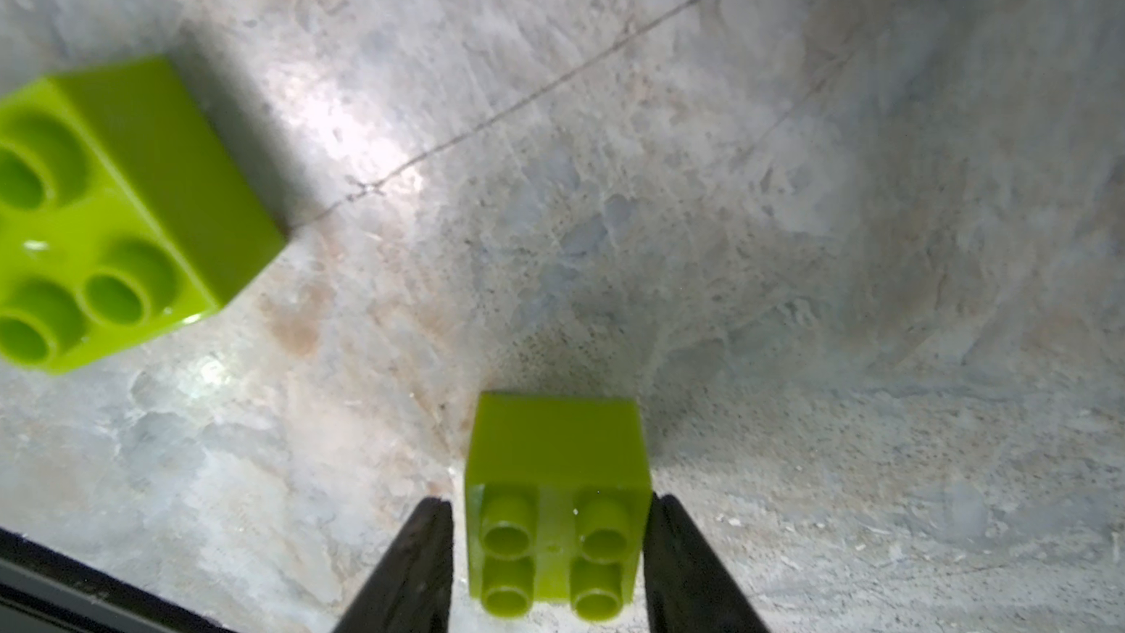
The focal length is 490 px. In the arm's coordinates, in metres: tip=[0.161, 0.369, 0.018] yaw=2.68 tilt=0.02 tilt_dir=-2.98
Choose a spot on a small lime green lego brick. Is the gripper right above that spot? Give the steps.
Small lime green lego brick: pixel (556, 447)
Spot straight below the gripper: (542, 523)
Gap right in the image ≈ 0.003 m
Gap up in the image ≈ 0.018 m
Image right, in the arm's axes = (cos(yaw), sin(yaw)) = (cos(2.68), sin(2.68)) = (-0.895, 0.445)
Image up, in the arm's axes = (-sin(yaw), cos(yaw)) = (-0.445, -0.895)
Move = gap right × image right + gap up × image up = 0.003 × (-0.895, 0.445) + 0.018 × (-0.445, -0.895) = (-0.011, -0.015) m
New position = tip + move = (0.161, 0.369) + (-0.011, -0.015) = (0.150, 0.354) m
Distance to move = √((-0.011)² + (-0.015)²) = 0.019 m
Lined up (within 0.02 m)? 0.019 < 0.02, so yes
